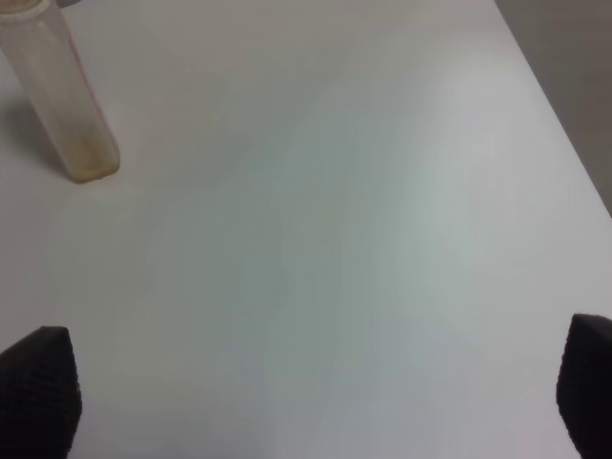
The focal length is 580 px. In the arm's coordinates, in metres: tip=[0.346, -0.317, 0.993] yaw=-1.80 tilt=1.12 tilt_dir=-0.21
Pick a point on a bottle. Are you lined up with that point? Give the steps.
Bottle: at (62, 91)
Going straight down, the gripper lands: below the picture
Gap right in the picture ~ -0.161 m
Gap up in the picture ~ 0.275 m
Picture right, in the arm's axes = (cos(yaw), sin(yaw)) = (cos(-1.80), sin(-1.80)) = (-0.227, -0.974)
Picture up, in the arm's axes = (-sin(yaw), cos(yaw)) = (0.974, -0.227)
Move = gap right * picture right + gap up * picture up = -0.161 * (-0.227, -0.974) + 0.275 * (0.974, -0.227) = (0.304, 0.094) m
Target = tip + move = (0.346, -0.317) + (0.304, 0.094) = (0.650, -0.223) m
Length of the move = sqrt(0.304**2 + 0.094**2) = 0.318 m
Lined up (within 0.02 m)? 0.318 >= 0.02, so no
